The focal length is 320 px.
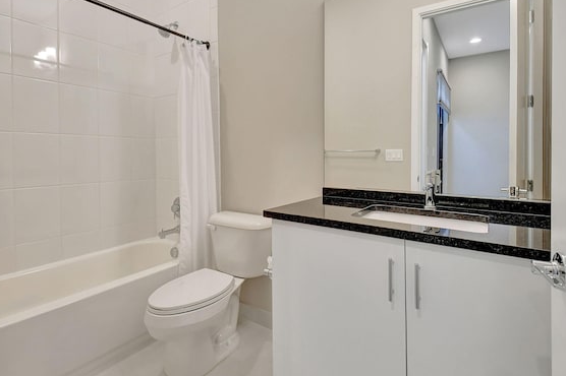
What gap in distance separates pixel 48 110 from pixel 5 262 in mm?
958

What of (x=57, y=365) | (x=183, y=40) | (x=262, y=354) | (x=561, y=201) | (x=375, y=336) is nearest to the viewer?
(x=561, y=201)

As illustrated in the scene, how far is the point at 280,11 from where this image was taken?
6.33 ft

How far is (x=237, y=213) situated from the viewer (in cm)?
209

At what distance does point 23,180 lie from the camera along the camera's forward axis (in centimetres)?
193

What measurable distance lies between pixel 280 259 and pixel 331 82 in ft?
3.29

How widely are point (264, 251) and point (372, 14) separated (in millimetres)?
1418

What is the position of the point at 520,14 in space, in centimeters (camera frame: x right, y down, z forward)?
(92, -67, 122)

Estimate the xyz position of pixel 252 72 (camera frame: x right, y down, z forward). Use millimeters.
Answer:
(-197, -761, 2083)

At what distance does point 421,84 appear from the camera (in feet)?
4.84

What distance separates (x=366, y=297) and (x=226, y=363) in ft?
3.62

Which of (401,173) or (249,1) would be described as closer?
(401,173)

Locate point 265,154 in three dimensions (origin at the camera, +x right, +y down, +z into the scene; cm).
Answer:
(-12, -22, 206)

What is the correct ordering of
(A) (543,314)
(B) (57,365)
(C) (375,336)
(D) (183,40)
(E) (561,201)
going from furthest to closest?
(D) (183,40) → (B) (57,365) → (C) (375,336) → (A) (543,314) → (E) (561,201)

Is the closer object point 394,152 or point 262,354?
point 394,152

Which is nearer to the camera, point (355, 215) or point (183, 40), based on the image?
point (355, 215)

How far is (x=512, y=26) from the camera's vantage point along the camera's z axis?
4.05ft

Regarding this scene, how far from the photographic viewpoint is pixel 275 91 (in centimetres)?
198

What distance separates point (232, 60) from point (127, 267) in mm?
1722

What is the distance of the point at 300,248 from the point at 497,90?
102 centimetres

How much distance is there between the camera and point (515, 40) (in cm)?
123

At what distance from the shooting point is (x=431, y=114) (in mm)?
1464

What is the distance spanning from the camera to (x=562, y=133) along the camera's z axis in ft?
1.94
